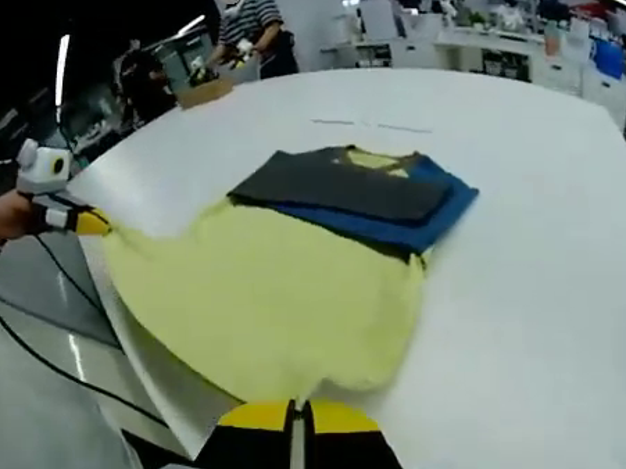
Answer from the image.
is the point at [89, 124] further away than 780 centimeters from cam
No.

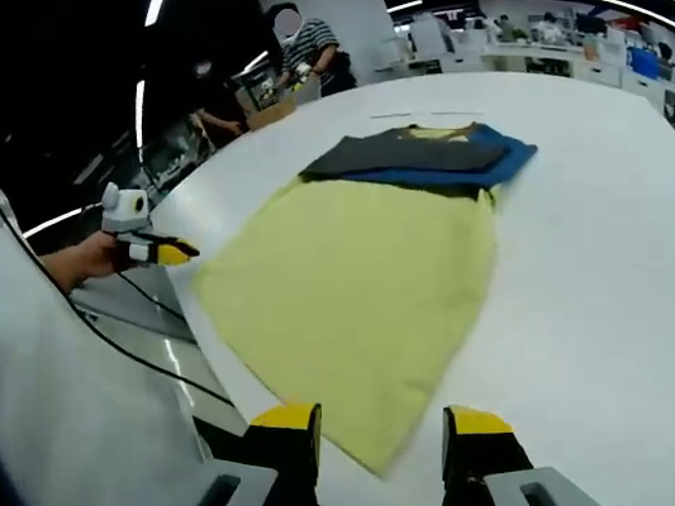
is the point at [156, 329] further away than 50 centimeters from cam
No.

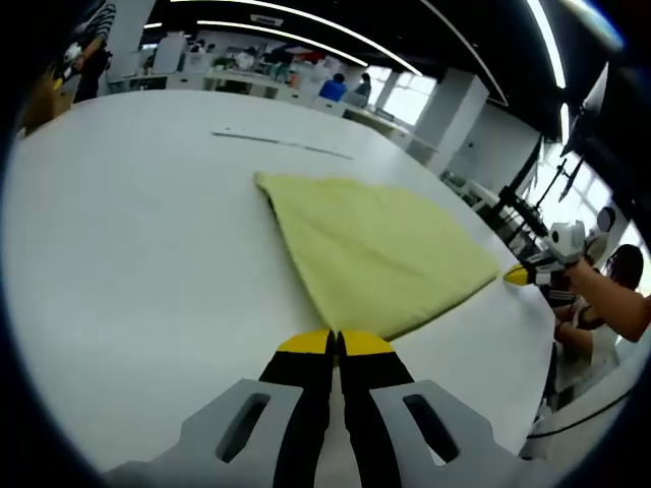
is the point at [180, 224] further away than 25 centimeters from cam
No.

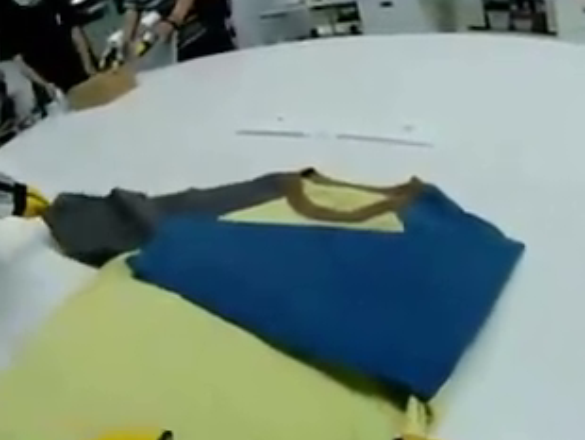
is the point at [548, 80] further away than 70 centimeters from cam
No.

